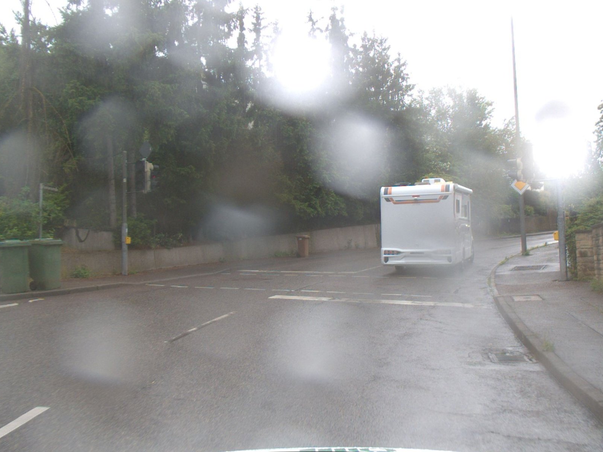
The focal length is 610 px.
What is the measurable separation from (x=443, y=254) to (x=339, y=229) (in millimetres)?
16166

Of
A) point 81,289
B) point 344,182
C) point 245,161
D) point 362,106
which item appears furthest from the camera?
point 362,106

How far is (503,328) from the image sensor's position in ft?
30.1

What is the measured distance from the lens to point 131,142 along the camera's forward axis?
2013cm

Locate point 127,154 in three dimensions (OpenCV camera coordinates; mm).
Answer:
(-5236, -2039, 18414)

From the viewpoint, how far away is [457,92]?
51.6 m

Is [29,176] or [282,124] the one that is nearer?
[29,176]

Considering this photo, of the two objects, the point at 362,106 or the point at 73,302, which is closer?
the point at 73,302

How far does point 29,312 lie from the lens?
1063 centimetres

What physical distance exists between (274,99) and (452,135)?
28010mm

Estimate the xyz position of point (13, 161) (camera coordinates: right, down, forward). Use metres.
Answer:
(-7.54, -1.60, 16.11)

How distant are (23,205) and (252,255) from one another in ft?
39.9

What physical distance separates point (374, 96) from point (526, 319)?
29.9 m

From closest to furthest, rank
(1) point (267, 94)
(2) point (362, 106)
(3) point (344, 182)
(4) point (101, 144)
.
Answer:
1. (4) point (101, 144)
2. (1) point (267, 94)
3. (3) point (344, 182)
4. (2) point (362, 106)

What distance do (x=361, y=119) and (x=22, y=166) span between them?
65.0 ft

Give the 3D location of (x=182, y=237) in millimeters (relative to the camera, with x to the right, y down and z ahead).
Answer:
(-4266, 412, 22008)

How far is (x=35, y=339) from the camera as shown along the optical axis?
817 centimetres

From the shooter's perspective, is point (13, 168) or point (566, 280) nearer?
point (566, 280)

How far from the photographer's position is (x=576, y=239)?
1415 centimetres

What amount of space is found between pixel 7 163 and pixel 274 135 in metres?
14.9

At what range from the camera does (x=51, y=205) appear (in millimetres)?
15100

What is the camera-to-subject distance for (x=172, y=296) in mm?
13233

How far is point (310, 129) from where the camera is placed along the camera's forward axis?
91.2 ft
